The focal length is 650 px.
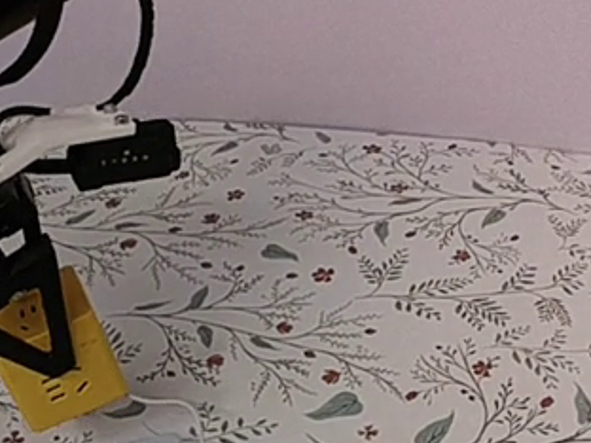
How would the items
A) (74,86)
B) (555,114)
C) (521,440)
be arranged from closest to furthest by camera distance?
(521,440) → (555,114) → (74,86)

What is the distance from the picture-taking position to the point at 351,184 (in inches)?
22.89

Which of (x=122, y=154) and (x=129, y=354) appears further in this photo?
(x=129, y=354)

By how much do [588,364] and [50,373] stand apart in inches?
12.77

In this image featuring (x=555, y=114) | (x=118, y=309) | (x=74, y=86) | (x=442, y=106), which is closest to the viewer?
(x=118, y=309)

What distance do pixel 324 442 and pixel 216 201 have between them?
277 mm

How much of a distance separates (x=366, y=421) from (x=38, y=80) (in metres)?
0.616

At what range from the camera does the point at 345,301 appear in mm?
454

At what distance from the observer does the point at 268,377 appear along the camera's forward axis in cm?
40.1

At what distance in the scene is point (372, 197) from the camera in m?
0.561

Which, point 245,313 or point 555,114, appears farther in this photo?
point 555,114

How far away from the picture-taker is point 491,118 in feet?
2.006

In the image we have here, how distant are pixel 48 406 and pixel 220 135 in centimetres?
42.6

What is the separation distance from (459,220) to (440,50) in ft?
0.566

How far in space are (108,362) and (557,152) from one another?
1.554 ft

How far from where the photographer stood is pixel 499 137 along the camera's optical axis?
62.0 centimetres

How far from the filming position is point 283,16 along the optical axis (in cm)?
61.9

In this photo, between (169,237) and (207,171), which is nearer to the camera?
(169,237)

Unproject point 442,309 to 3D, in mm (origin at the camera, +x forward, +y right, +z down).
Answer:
(440, 103, 60)

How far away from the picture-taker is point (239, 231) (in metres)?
0.535

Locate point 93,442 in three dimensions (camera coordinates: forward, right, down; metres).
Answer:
(0.364, -0.120, 0.135)

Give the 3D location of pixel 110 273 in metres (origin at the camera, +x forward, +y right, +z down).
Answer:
(0.504, -0.148, 0.042)

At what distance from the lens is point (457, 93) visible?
23.99 inches
